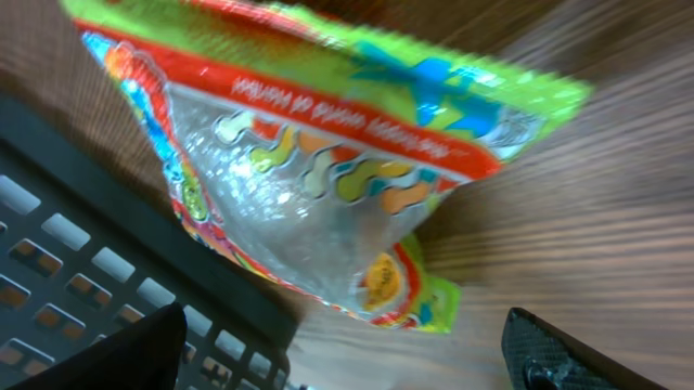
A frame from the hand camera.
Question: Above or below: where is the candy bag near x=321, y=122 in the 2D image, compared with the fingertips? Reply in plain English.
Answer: The candy bag near x=321, y=122 appears above the fingertips in the 2D image.

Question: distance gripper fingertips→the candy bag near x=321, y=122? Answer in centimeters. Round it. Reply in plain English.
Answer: Distance from the claw tips to the candy bag near x=321, y=122 is estimated at 5 cm.

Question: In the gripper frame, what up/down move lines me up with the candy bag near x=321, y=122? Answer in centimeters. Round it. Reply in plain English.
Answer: The gripper's vertical error to the candy bag near x=321, y=122, expressed in its own frame, is 5 cm up.

